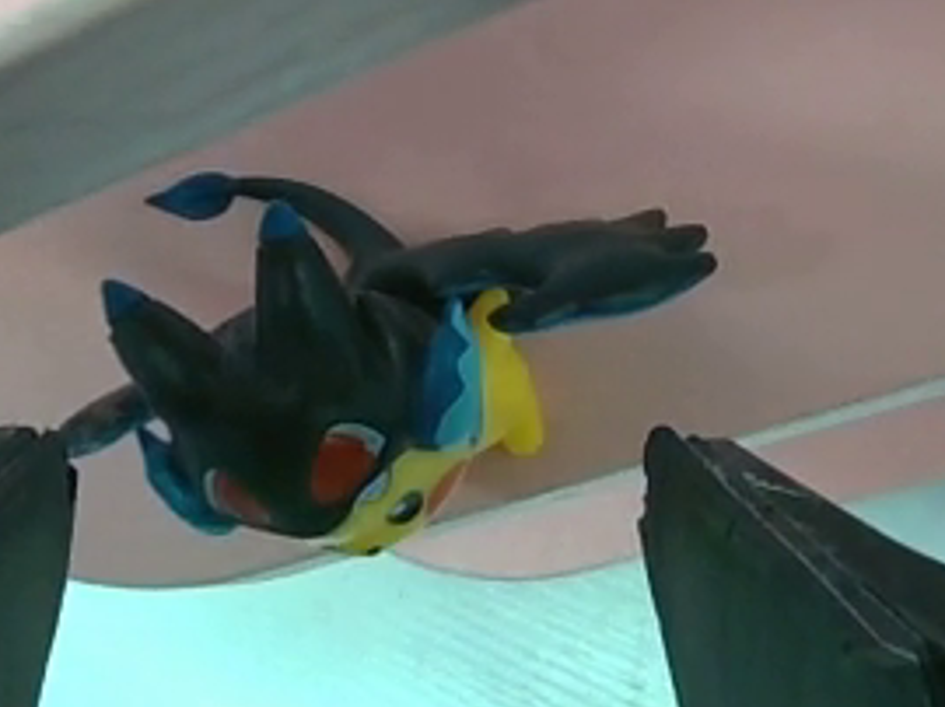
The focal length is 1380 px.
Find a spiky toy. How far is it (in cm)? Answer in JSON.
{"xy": [351, 393], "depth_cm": 15.4}
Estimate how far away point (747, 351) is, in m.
0.187
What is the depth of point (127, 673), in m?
0.453
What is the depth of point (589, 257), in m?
0.165
